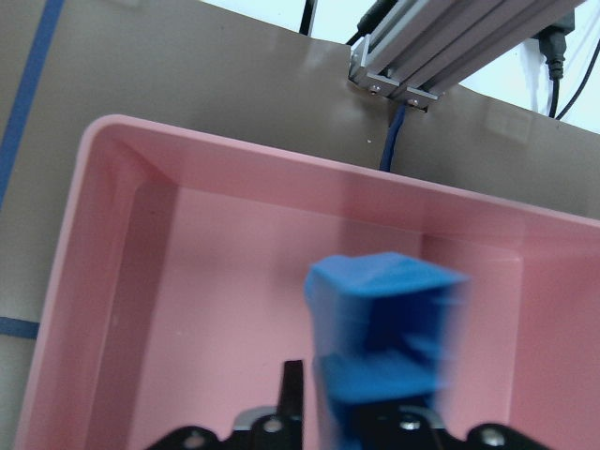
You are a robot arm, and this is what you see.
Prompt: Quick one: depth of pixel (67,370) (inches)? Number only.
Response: 9.0

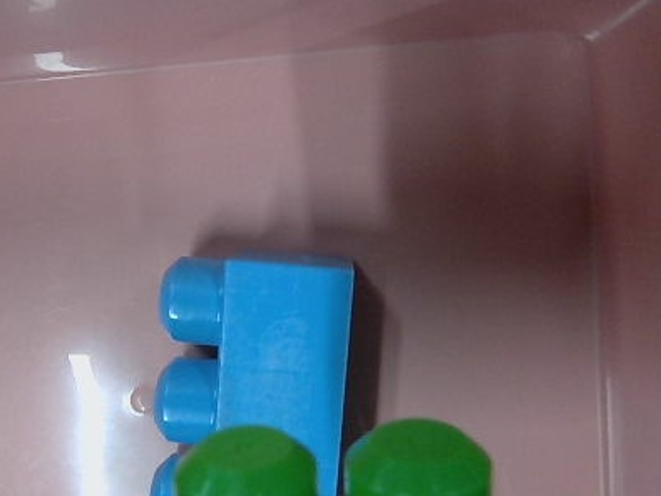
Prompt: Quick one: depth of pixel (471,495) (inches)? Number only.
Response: 5.4

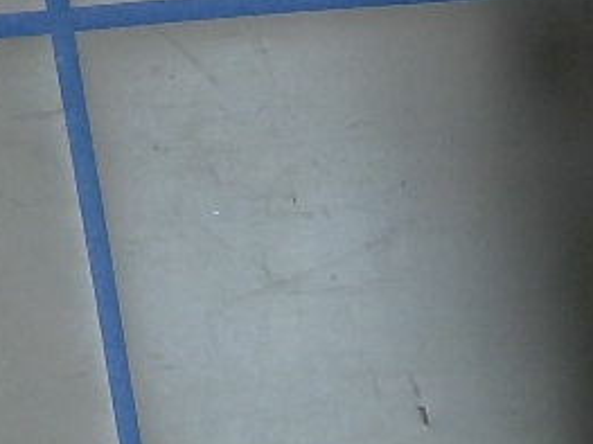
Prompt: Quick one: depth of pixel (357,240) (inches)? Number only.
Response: 18.8

